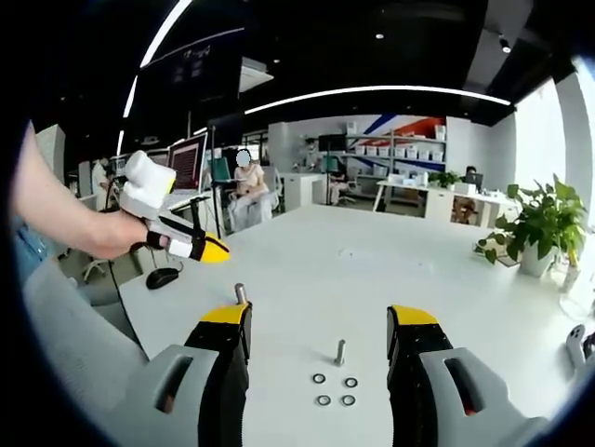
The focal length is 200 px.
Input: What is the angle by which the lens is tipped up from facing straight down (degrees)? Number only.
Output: 73
